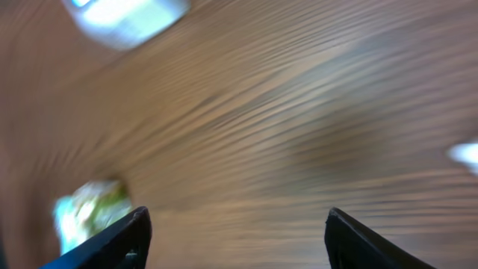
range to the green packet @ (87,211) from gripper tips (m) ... 0.311
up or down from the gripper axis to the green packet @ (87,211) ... down
